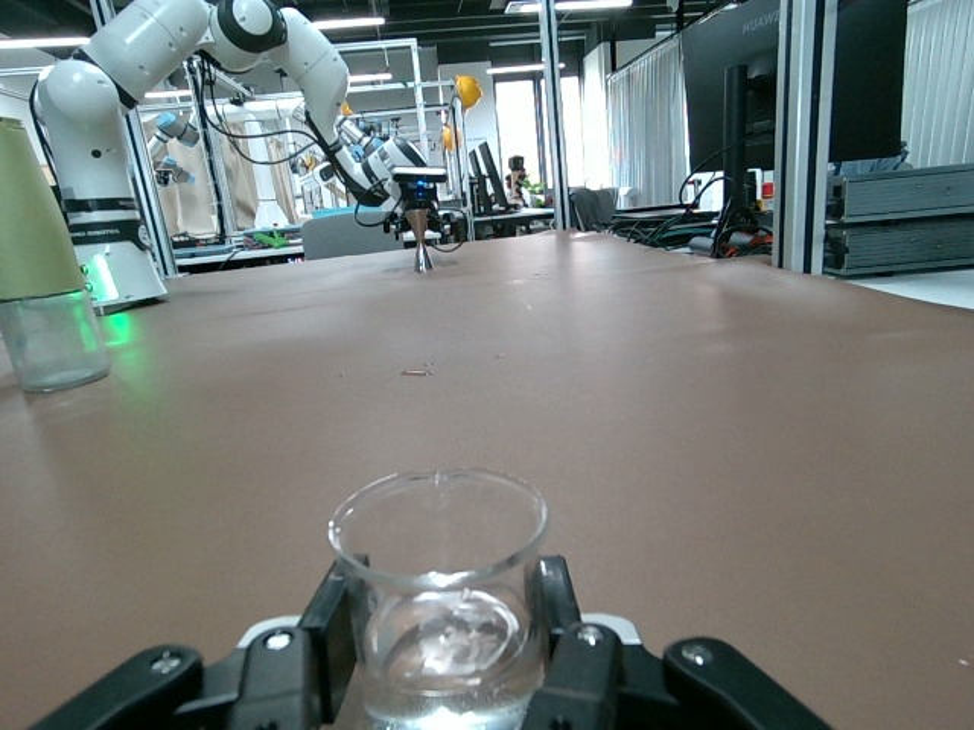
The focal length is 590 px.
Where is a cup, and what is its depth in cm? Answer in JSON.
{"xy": [437, 546], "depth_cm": 16.1}
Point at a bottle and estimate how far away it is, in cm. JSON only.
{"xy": [49, 327], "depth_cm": 51.6}
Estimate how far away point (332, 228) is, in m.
2.579
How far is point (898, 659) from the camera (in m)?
0.158
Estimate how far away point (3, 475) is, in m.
0.347
